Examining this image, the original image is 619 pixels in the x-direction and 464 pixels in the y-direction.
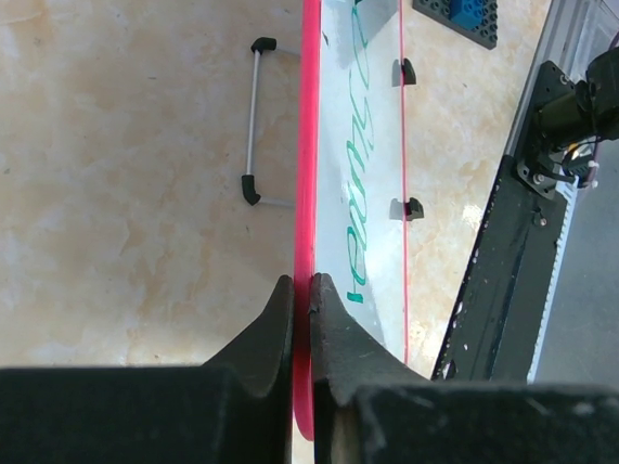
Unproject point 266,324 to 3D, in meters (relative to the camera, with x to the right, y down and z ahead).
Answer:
(-0.009, 0.020, 0.101)

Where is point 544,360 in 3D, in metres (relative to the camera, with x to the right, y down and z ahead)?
(0.267, 0.146, 0.532)

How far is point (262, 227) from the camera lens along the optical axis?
40.0cm

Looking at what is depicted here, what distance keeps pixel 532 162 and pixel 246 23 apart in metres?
0.379

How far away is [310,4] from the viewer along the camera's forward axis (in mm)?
169

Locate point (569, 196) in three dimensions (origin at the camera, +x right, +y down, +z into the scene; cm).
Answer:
(34.0, -4.6, 61.0)

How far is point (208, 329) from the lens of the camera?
363 mm

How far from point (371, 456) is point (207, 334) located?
346 millimetres

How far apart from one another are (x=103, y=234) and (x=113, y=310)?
0.181 ft

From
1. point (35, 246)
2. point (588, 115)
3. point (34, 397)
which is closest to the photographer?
point (34, 397)

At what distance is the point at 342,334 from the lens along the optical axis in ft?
0.311

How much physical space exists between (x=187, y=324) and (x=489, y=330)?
32.3 cm

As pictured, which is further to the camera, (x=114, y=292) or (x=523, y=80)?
(x=523, y=80)

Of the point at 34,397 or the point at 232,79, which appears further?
the point at 232,79

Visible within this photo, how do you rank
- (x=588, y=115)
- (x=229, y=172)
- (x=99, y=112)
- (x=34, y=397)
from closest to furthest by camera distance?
(x=34, y=397) → (x=99, y=112) → (x=229, y=172) → (x=588, y=115)

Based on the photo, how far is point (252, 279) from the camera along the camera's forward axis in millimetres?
388

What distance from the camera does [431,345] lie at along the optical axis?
0.466 m

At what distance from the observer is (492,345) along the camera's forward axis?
0.501 metres

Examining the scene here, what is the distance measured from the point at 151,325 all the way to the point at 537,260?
44.2 centimetres

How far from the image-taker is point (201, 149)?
38.5cm

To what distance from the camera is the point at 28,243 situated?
12.41 inches

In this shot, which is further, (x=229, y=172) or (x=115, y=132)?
(x=229, y=172)

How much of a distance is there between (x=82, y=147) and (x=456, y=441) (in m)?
0.365
